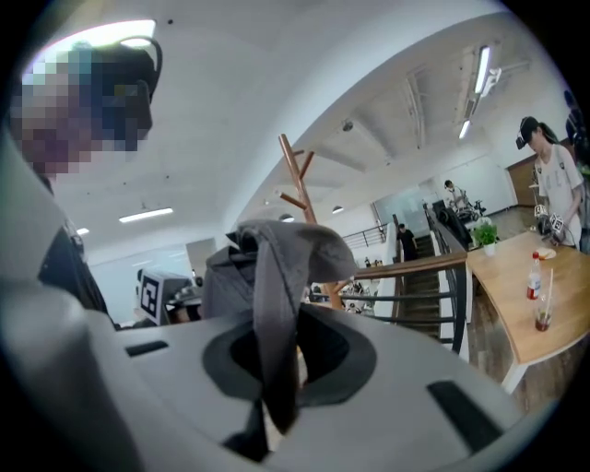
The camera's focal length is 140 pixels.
Looking at this photo, would you say point [177, 164] is nearer to the camera than point [215, 183]? yes
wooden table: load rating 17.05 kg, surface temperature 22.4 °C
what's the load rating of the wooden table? The wooden table's load rating is 17.05 kg.
how far is the stair railing at [416, 268] from point [293, 201] in real life 0.76 metres
Determine whether point [193, 241] is positioned at a distance of less than 2 metres from the camera. no
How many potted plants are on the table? There is one potted plant on the table.
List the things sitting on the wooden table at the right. potted plant, bottle, cup with a straw, gripper device
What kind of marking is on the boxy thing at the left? black and white square fiducial-style marker
Which is more close to camera, the stair railing at [416, 268] or point [293, 201]? point [293, 201]
